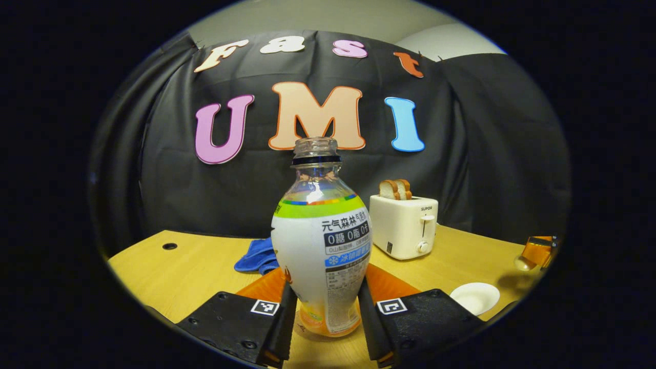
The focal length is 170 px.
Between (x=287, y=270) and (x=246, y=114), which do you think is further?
(x=246, y=114)

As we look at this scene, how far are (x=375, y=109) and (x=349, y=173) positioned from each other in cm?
36.0

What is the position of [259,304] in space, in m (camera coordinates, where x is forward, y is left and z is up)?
(0.063, 0.039, -0.074)

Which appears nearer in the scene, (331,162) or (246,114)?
(331,162)

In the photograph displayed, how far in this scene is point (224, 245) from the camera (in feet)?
1.36

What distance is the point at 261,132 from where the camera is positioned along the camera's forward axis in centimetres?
56.7

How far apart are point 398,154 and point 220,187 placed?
30.48 inches

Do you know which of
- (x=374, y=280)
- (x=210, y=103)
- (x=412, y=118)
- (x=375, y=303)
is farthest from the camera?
(x=412, y=118)

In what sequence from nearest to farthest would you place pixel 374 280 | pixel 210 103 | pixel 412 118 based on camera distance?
pixel 374 280
pixel 210 103
pixel 412 118

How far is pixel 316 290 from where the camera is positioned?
0.275 ft

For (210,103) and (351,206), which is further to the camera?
(210,103)

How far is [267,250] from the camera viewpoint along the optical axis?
1.026 feet

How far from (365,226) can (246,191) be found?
0.60 meters

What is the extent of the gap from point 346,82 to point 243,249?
33.41 inches

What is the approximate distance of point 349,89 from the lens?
608 millimetres

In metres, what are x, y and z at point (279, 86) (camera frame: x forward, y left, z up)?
(0.554, 0.213, 0.487)

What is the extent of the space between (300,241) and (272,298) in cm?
5.2

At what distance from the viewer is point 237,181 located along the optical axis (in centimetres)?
57.0

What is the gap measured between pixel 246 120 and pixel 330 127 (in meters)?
0.35

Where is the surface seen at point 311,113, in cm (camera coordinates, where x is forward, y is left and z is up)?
(58.9, 7.2, 33.3)

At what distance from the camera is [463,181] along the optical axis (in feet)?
2.32

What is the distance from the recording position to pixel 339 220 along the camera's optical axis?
7.9 centimetres

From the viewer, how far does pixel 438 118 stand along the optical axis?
671 mm
